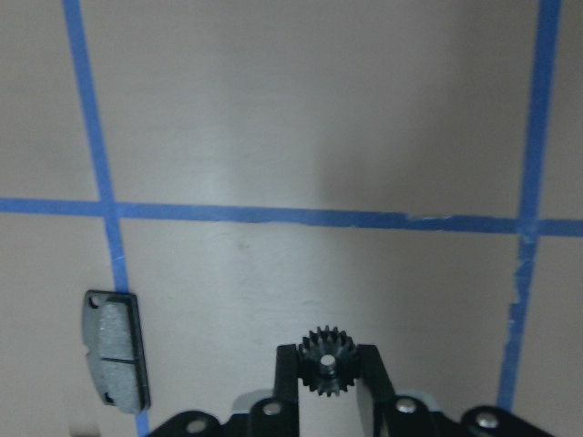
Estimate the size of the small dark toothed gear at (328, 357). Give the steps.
Real span: about 2.4 cm
Edge pixels: (327, 326), (330, 395)
Span in pixels = sqrt((330 - 327)^2 + (395 - 326)^2) = 69 px
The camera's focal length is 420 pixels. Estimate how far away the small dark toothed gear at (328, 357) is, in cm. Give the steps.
Depth = focal length * real span / span in pixels = 420 * 2.4 / 69 = 14.6 cm
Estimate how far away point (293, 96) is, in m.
0.224
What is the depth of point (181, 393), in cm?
29.2
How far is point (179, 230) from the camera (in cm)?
25.5
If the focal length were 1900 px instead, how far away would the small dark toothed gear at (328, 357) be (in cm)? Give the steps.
Depth = focal length * real span / span in pixels = 1900 * 2.4 / 69 = 66.1 cm
